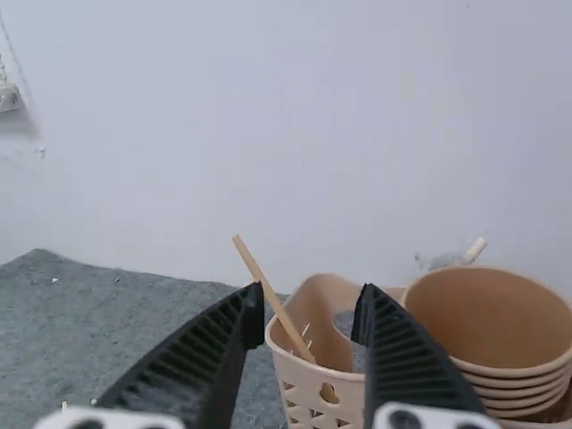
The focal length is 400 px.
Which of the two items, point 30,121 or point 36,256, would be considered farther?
point 36,256

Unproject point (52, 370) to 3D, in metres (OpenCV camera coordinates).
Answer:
(-0.255, 0.163, 0.423)

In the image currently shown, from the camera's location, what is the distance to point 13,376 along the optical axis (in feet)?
1.376

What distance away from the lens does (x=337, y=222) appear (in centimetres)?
43.8

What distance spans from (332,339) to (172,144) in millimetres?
317

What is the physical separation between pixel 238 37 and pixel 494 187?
10.82 inches

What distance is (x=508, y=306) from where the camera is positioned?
0.208 meters

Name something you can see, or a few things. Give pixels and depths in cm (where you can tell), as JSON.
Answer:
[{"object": "basket", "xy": [313, 394], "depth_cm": 21.1}, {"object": "leaning chopstick", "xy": [268, 290]}, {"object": "paper cups", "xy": [488, 313], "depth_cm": 21.5}]

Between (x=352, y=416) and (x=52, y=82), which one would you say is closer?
(x=352, y=416)

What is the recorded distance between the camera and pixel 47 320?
501 millimetres

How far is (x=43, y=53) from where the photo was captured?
0.484 meters

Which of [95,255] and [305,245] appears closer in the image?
[305,245]

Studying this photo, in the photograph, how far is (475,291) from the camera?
214mm

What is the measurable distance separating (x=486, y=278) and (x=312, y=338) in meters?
0.109

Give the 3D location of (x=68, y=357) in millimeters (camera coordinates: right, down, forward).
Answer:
(-246, 155, 438)

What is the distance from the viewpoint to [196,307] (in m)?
0.495

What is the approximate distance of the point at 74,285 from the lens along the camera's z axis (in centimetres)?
56.2

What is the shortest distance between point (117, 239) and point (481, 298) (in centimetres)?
52.0
